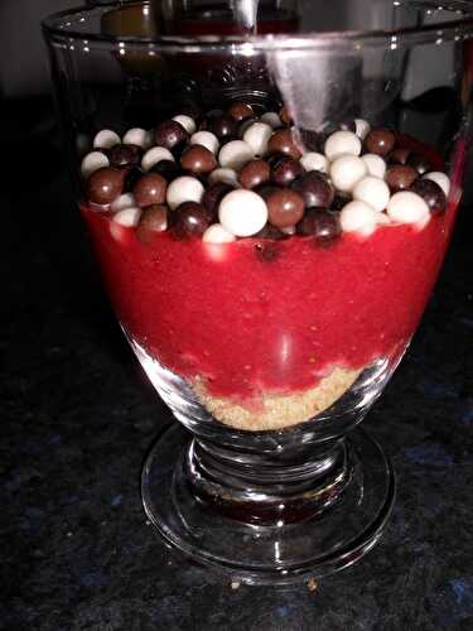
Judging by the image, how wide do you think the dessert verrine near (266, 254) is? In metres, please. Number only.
0.066
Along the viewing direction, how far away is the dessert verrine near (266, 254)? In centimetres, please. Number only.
22.3
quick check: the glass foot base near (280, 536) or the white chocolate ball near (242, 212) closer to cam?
white chocolate ball
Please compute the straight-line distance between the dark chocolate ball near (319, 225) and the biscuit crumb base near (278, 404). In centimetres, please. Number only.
4.5
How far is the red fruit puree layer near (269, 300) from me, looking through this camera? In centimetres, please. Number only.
23.1
